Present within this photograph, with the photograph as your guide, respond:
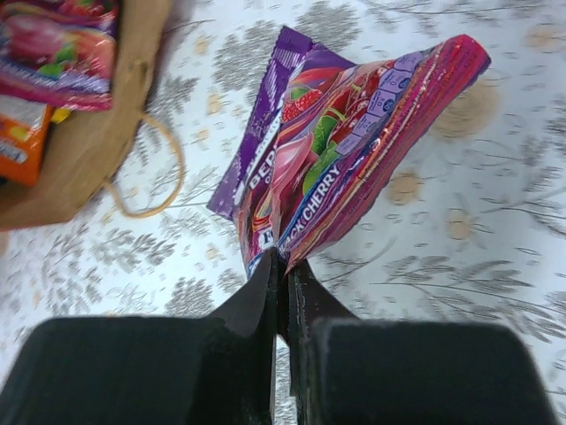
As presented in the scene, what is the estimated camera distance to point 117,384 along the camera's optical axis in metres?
0.030

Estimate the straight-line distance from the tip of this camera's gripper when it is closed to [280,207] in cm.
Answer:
3.0

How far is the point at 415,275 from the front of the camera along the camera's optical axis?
19.6 centimetres

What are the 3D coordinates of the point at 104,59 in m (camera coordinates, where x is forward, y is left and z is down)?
(0.333, 0.176, -0.152)

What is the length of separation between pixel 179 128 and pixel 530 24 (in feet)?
0.822

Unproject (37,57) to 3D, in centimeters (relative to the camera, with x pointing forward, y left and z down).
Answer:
(32.0, 23.2, -14.8)

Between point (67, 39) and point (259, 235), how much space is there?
31.2 centimetres

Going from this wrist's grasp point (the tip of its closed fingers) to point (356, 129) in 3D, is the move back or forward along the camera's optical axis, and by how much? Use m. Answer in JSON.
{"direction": "back", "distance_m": 0.027}

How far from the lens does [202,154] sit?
0.918 feet

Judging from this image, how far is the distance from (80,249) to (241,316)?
32.1 cm

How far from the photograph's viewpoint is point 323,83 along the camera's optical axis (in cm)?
14.9

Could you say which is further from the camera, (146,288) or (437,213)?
(146,288)

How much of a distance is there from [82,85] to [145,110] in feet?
0.238

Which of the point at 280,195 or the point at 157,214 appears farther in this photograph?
the point at 157,214

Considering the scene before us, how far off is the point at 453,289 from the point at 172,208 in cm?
21.7

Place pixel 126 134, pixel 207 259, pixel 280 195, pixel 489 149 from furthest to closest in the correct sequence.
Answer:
pixel 126 134 → pixel 207 259 → pixel 489 149 → pixel 280 195

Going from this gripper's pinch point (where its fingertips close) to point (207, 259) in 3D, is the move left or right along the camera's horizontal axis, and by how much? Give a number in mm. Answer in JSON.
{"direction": "left", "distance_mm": 60}

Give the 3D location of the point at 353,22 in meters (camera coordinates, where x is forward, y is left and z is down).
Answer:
(0.234, -0.046, -0.132)

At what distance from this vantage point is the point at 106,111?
1.132ft

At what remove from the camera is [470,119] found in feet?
0.634

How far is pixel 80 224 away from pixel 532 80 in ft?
1.248

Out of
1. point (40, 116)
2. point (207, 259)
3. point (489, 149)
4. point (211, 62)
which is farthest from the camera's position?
point (40, 116)

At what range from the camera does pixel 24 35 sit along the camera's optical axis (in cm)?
31.7

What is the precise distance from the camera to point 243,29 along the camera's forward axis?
277 mm

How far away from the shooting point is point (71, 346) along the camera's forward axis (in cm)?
3.2

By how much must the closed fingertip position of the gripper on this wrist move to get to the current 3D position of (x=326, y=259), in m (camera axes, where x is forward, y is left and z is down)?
(0.072, -0.027, 0.009)

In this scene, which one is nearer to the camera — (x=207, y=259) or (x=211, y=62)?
(x=207, y=259)
